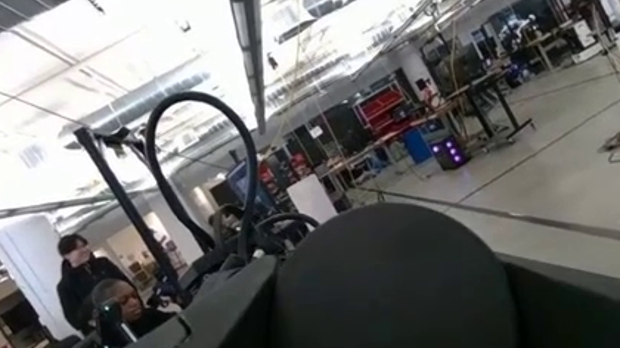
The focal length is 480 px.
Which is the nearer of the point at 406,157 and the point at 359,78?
the point at 359,78

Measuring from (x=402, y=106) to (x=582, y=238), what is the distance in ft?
10.276

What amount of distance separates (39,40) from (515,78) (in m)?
5.026

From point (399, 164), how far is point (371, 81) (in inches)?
45.35

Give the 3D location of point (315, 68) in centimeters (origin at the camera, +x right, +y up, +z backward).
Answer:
(7.1, 119.1, -548.2)

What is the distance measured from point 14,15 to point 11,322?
364.2 centimetres

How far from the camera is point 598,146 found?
4.224 metres

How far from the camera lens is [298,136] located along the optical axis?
5667 mm

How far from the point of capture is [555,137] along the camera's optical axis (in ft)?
16.869

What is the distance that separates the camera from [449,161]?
20.015ft

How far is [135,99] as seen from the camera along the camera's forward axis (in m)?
5.129

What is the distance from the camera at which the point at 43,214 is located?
5.070 meters

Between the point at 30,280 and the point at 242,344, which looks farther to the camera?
the point at 30,280

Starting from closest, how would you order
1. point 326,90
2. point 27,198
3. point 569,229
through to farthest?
1. point 569,229
2. point 27,198
3. point 326,90

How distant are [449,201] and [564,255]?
234.3 cm

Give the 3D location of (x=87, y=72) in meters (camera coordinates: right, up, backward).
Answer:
(-2.020, 0.921, -4.548)

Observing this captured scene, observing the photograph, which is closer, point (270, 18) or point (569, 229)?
point (569, 229)

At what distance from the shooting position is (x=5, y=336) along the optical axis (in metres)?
4.806

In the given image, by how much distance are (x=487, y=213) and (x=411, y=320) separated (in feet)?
14.829

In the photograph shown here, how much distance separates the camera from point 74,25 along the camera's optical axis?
3800mm

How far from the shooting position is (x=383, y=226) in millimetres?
88

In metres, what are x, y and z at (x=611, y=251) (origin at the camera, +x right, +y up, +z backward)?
(1.714, -0.438, -2.578)

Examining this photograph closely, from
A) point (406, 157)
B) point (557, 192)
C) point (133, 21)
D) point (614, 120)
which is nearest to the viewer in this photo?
point (557, 192)
